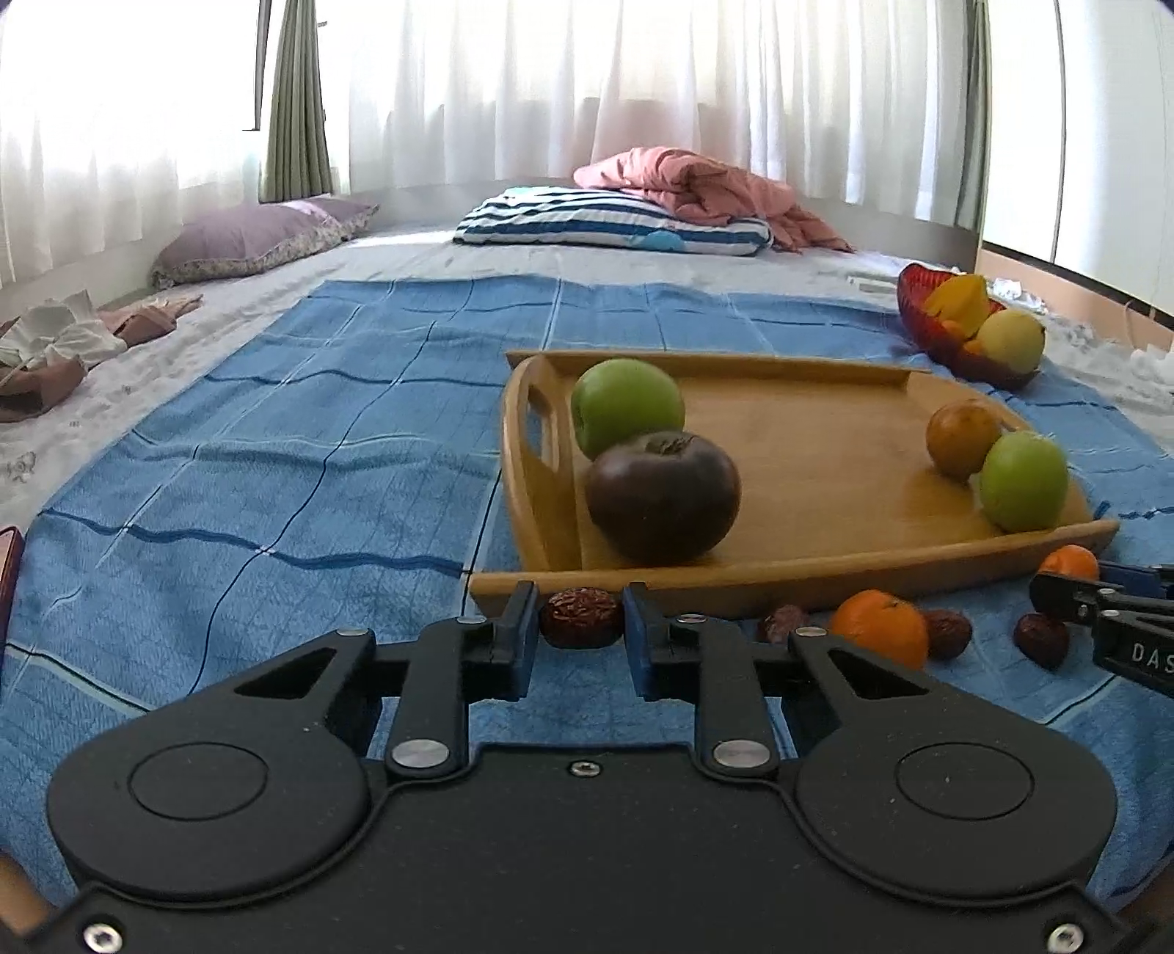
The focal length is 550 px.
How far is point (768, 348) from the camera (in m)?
0.52
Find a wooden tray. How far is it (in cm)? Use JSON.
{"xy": [845, 501], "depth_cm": 27.6}
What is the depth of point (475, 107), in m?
1.42
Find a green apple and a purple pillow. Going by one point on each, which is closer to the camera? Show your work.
Green apple: at (621, 398), depth ≈ 26.2 cm
Purple pillow: at (246, 240), depth ≈ 100.1 cm
Compare the depths: 26.2 < 100.1
Closer to the camera: green apple
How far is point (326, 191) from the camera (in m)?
1.44
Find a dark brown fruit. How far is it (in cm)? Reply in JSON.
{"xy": [585, 617], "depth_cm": 13.3}
